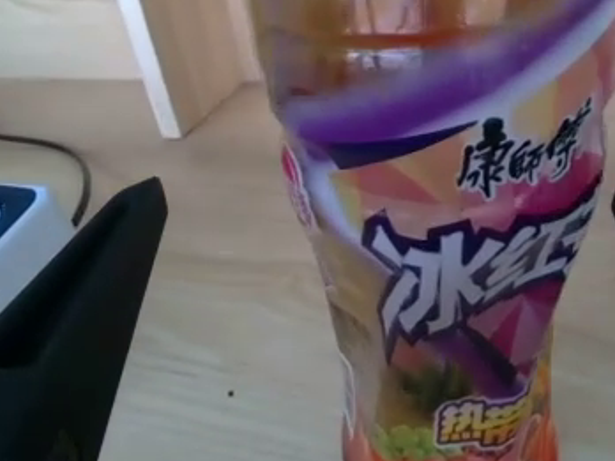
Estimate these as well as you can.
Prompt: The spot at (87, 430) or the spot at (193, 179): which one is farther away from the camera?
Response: The spot at (193, 179) is more distant.

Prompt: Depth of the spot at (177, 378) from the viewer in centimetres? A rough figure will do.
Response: About 24 centimetres.

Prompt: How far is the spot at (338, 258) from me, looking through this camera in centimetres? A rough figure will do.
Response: It's about 10 centimetres away.

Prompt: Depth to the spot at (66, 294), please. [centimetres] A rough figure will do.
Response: 9 centimetres or so.

